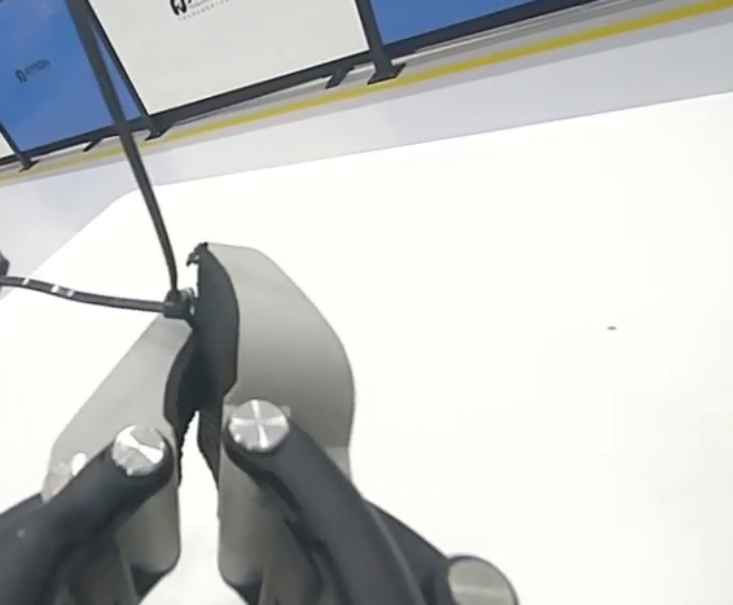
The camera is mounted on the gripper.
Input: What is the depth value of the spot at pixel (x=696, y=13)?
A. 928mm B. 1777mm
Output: B
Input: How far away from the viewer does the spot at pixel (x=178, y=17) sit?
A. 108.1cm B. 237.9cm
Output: B
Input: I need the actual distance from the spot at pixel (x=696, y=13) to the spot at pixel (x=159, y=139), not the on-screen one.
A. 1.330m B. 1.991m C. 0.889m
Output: B
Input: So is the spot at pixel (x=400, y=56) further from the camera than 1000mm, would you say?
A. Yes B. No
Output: A
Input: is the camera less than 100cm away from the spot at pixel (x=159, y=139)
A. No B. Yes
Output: A
